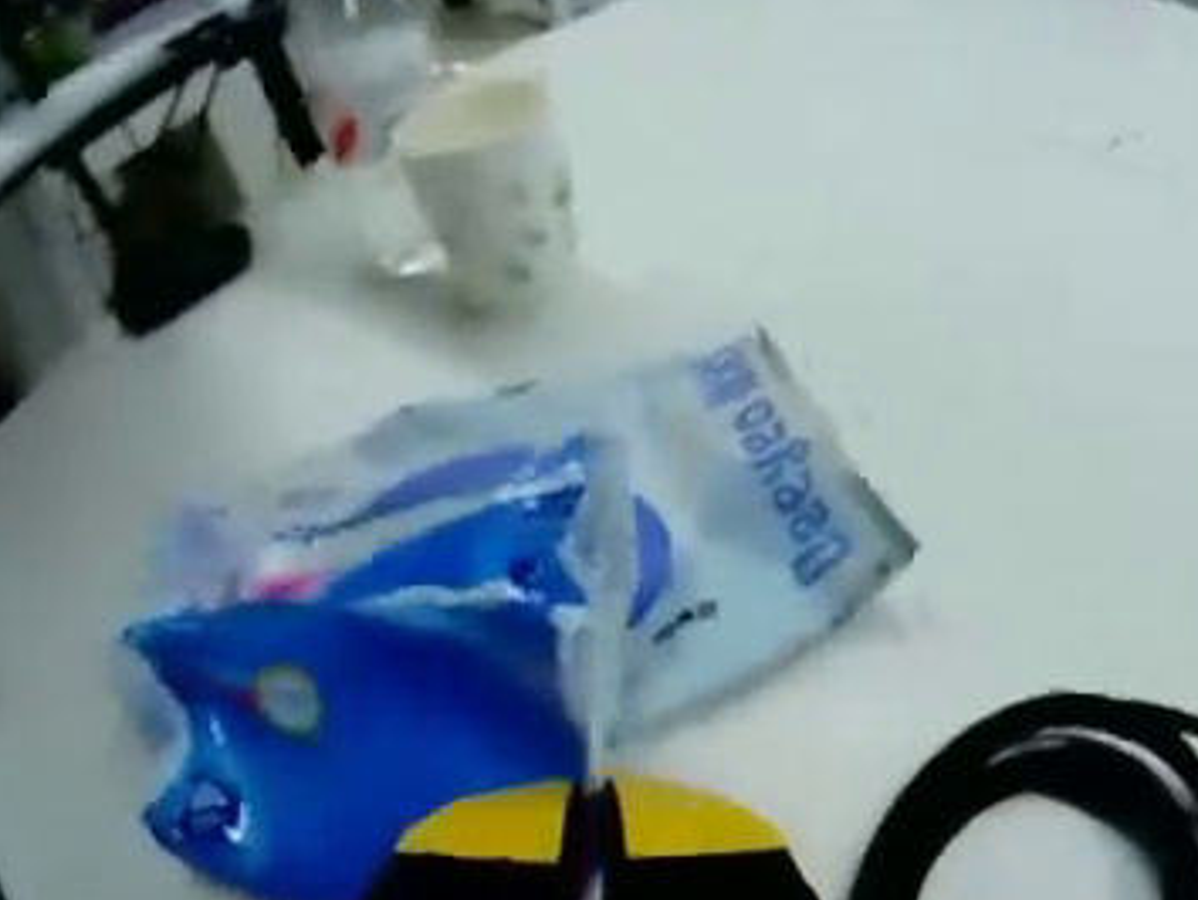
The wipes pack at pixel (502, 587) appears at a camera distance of 136 millimeters.
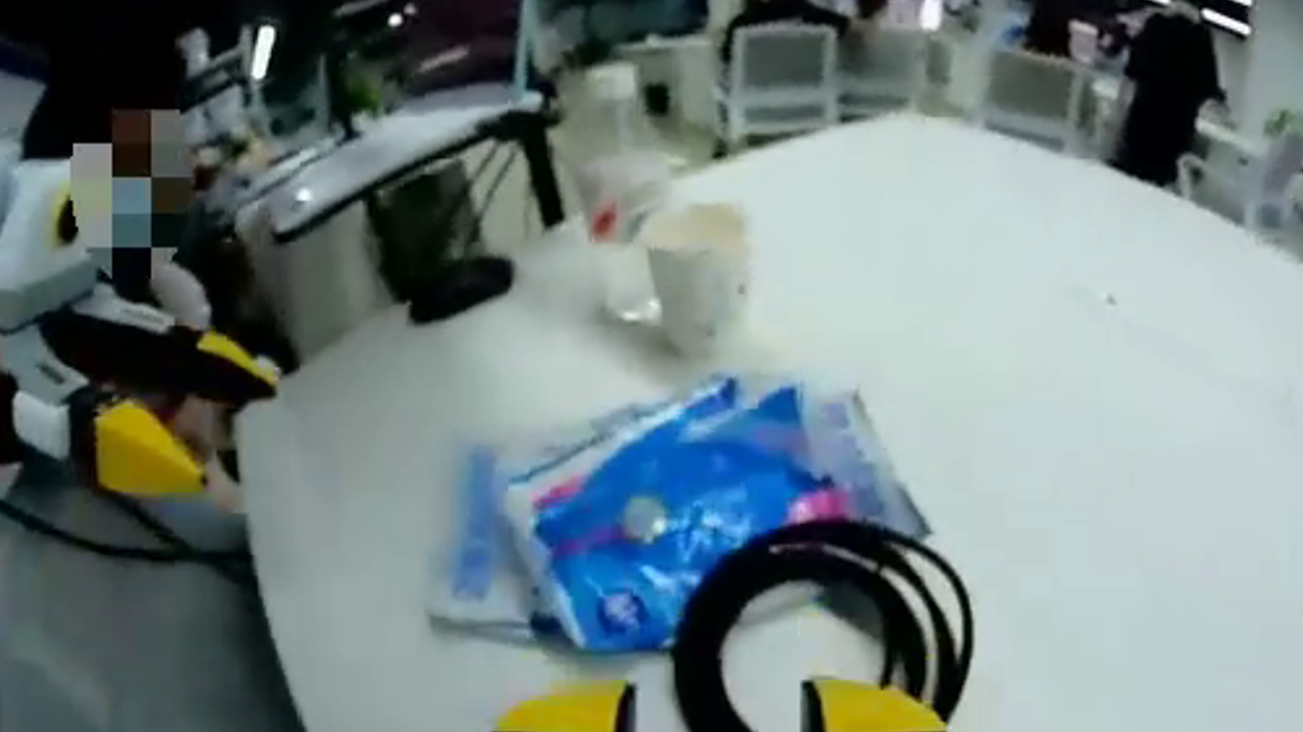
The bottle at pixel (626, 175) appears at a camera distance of 311 millimeters.
